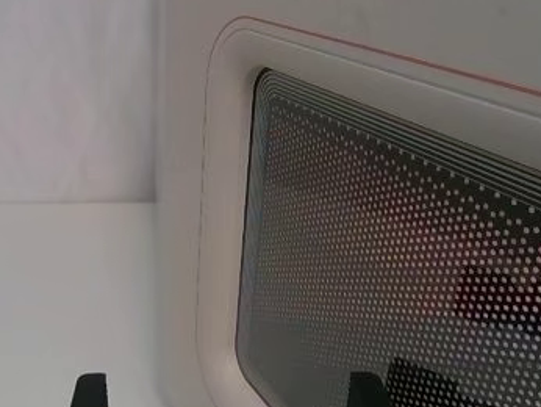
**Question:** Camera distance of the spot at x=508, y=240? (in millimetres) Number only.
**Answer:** 161

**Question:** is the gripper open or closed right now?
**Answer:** it's open

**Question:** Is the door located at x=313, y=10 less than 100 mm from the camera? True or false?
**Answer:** false

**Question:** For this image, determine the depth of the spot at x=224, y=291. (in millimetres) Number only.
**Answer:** 263

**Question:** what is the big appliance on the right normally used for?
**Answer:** heating up food

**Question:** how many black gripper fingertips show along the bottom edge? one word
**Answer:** two

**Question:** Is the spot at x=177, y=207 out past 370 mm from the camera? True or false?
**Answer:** false

